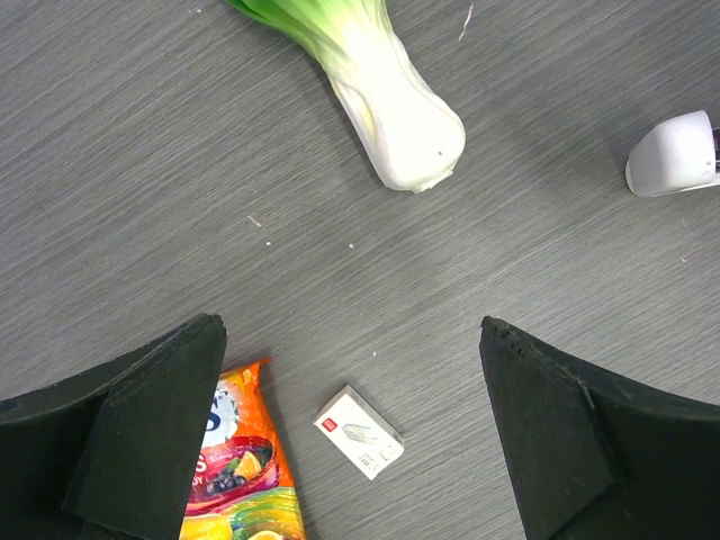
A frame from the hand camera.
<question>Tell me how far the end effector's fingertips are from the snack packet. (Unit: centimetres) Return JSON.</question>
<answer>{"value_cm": 20}</answer>
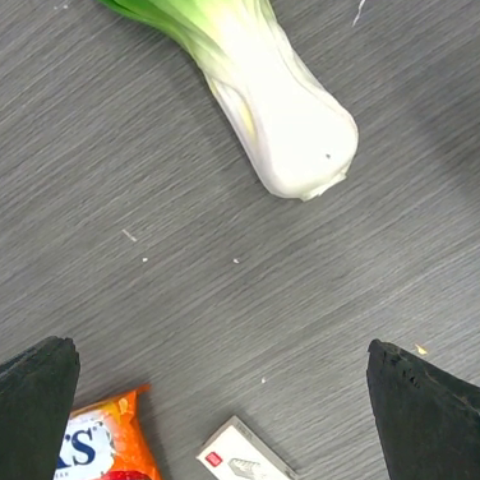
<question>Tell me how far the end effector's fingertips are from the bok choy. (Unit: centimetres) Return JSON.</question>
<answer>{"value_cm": 13}</answer>
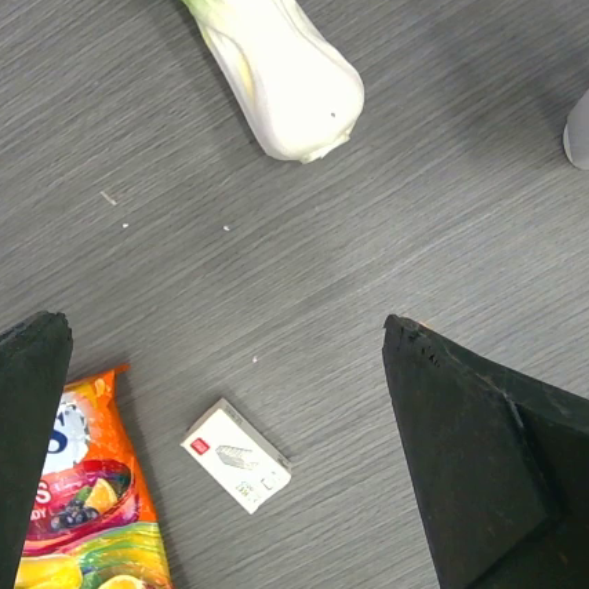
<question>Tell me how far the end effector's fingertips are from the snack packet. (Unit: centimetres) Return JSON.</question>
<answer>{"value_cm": 20}</answer>
